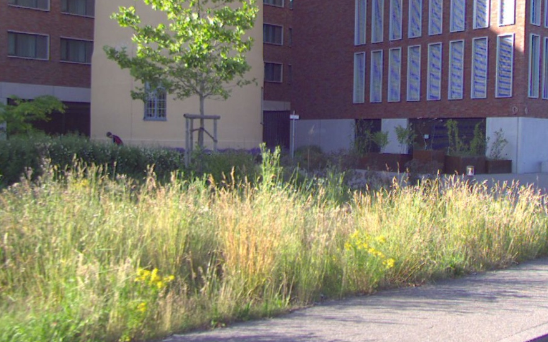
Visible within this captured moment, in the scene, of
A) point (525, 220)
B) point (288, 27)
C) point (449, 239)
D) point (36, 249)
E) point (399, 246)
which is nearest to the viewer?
point (36, 249)

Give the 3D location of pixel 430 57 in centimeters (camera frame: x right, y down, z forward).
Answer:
(839, -586, 3319)

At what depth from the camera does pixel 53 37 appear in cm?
3887

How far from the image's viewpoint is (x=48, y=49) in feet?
127

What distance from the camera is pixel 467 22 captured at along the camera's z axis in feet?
103

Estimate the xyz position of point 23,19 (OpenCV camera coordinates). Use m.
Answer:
(-15.42, -9.01, 37.62)

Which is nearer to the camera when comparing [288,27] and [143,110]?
[143,110]

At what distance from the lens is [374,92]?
3647 cm

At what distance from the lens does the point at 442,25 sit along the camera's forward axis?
32.6 meters

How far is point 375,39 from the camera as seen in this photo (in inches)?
1423

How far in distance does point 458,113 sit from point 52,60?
24843 mm

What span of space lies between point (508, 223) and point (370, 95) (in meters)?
28.3

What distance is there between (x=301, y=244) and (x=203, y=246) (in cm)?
120

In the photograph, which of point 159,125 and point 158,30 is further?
point 159,125

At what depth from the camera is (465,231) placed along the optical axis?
8435 millimetres

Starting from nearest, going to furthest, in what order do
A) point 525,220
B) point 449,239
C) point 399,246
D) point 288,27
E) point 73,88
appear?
point 399,246
point 449,239
point 525,220
point 73,88
point 288,27

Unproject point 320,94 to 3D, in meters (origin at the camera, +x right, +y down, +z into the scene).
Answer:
(2.97, -4.76, 39.82)

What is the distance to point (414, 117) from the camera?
34.4 meters

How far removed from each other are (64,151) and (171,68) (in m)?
2.90

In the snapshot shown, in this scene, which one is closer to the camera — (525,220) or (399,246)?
(399,246)

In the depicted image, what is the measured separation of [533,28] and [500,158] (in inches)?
246

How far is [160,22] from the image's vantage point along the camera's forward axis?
539 inches

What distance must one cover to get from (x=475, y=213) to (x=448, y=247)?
1565 millimetres
